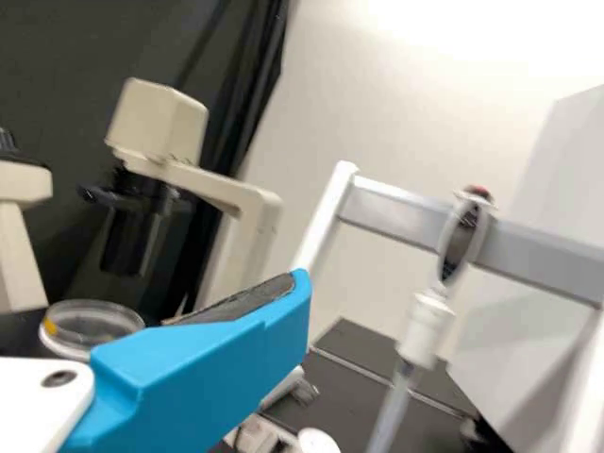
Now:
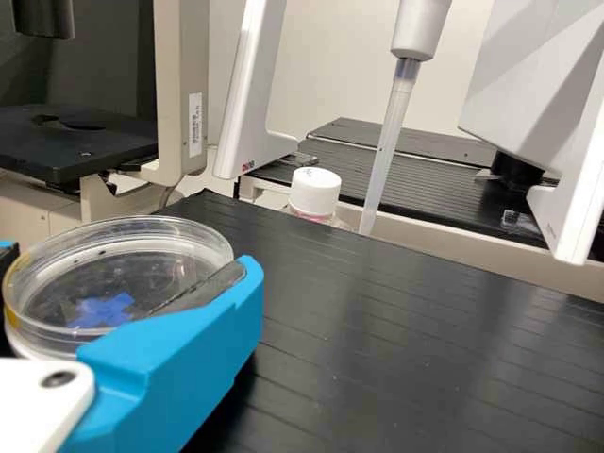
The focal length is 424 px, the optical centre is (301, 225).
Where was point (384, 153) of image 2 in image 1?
[384, 439]
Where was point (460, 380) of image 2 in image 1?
out of view
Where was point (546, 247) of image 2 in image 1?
out of view
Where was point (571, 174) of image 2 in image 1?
out of view
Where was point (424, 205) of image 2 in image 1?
out of view
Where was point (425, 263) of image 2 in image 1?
out of view
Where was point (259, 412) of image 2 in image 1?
out of view
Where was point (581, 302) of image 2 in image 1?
out of view
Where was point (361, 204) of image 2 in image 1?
out of view
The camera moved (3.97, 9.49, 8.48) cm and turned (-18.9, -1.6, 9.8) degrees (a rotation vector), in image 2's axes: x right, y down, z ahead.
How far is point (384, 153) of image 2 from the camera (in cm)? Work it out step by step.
In image 1: (384, 439)
Lens distortion: small
With the camera's turn undone = (384, 439) rotated by (18.9, 1.6, -9.8) degrees = (409, 269)
Parallax in y = 269 - 153 = 116 px
Pixels from centre = 269 - 225 = 44 px
Depth = (focal length * move down - pixels from centre * move ahead) / parallax = (424 * 9.49 - 44 * 8.48) / 116 = (4023.76 - 373.12) / 116 = 3650.64 / 116 = 31.5 cm
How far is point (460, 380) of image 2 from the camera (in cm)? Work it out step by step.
In image 1: out of view, so can't triangulate
Depth by eye ~ 17.6 cm
